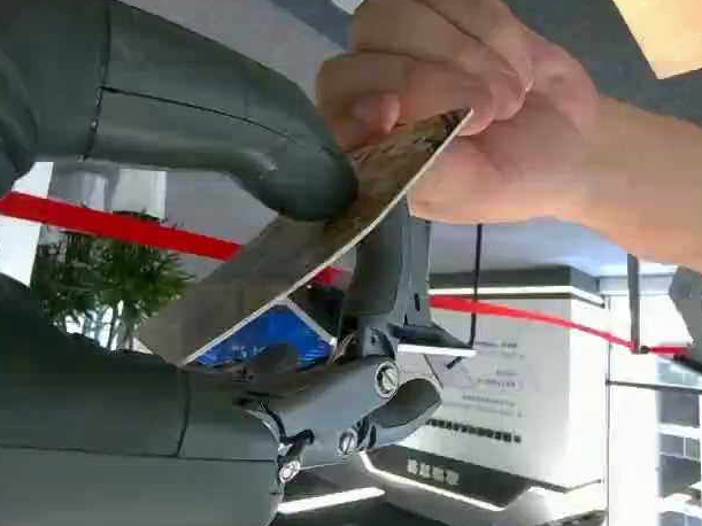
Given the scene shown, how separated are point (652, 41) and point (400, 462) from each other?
196.26 inches

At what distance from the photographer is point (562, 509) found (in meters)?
4.003

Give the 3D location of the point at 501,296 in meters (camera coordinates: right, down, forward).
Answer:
(1.483, 0.337, 4.972)

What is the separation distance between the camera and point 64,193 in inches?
129.40

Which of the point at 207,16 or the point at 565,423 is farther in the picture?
the point at 565,423

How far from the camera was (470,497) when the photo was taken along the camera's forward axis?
4.446 meters

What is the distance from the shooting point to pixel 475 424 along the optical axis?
4629 mm

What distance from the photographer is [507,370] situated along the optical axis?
4.595m

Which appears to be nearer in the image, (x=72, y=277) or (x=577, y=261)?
(x=72, y=277)

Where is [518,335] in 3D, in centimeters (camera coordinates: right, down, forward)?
(153.9, 67.3, 462.3)

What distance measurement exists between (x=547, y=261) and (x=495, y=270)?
0.543 metres

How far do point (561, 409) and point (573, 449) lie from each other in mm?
328

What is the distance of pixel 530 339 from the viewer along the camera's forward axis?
454.3 centimetres

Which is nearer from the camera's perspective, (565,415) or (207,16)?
(207,16)

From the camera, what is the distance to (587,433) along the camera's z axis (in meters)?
4.308

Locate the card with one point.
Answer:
[306, 246]

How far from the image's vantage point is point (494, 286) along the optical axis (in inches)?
197.96

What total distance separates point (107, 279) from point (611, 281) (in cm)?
451.1
